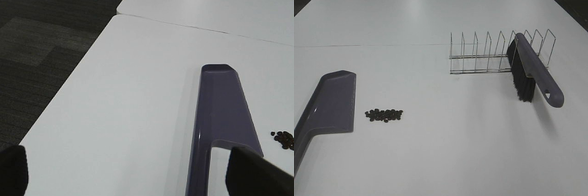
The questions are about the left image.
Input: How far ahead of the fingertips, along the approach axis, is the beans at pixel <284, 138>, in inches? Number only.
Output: 11.0
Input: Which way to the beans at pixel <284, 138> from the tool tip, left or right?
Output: right
